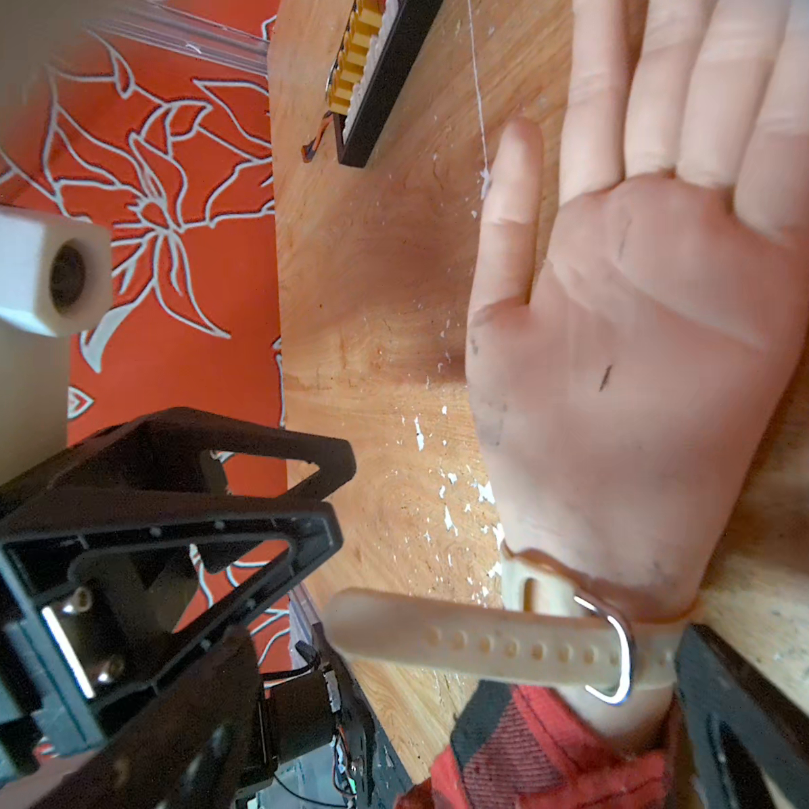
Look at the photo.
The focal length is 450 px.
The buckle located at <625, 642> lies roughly 37 millimetres from the fingertips.
